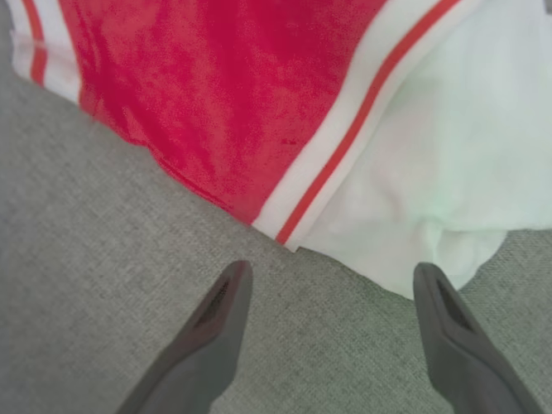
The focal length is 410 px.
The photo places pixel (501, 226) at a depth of 12.1 centimetres.
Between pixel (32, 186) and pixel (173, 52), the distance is 6.9 centimetres.
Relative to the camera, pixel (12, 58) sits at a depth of 15.3 centimetres.
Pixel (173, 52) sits 14.2 centimetres from the camera.
